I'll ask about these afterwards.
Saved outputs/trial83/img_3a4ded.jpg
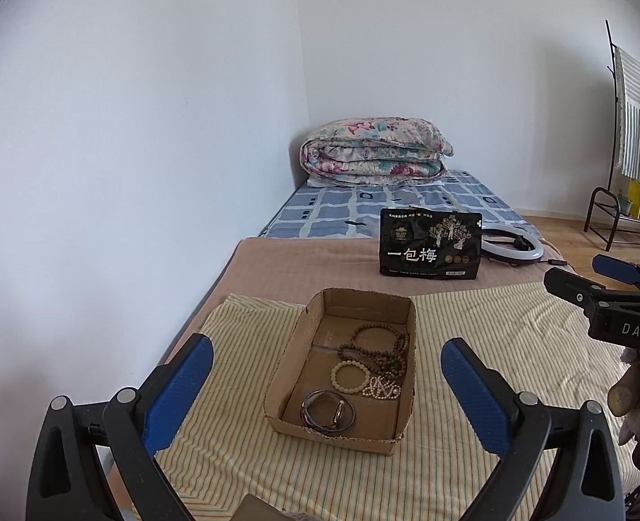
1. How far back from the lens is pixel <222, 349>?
45.1 centimetres
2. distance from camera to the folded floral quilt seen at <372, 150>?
121.8 centimetres
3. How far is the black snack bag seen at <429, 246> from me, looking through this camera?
57.6 centimetres
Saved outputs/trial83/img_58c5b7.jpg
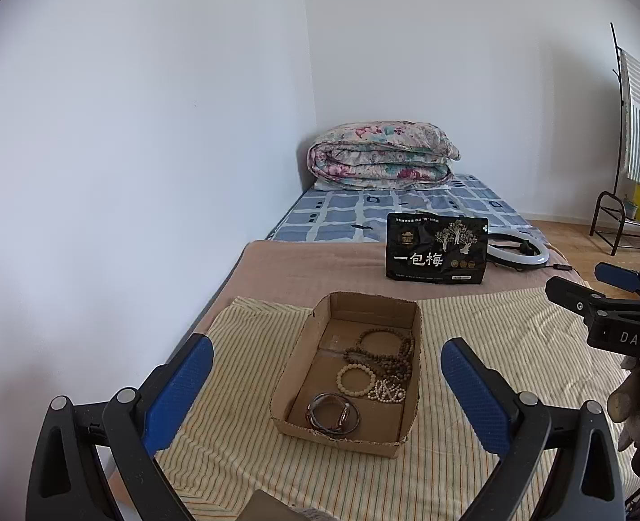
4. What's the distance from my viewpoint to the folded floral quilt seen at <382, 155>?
122.5 centimetres
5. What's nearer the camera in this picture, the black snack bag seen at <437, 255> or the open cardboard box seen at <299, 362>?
the open cardboard box
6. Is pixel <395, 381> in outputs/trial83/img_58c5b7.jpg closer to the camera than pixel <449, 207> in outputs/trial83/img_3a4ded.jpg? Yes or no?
yes
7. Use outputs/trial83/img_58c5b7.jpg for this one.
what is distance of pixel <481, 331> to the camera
43.9 centimetres
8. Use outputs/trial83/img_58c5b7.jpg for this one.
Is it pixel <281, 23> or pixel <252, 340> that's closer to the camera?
pixel <252, 340>
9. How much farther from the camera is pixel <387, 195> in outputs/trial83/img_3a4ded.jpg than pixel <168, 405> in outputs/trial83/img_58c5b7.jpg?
108.8 centimetres
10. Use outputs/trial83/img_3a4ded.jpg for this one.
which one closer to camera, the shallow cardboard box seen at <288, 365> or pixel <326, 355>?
the shallow cardboard box seen at <288, 365>
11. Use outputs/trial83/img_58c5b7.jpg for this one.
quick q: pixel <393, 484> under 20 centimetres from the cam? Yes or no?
no
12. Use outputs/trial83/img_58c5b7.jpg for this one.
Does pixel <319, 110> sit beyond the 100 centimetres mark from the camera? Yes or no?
yes
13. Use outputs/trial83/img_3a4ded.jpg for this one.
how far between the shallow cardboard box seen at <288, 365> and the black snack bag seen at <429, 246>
39.4 centimetres
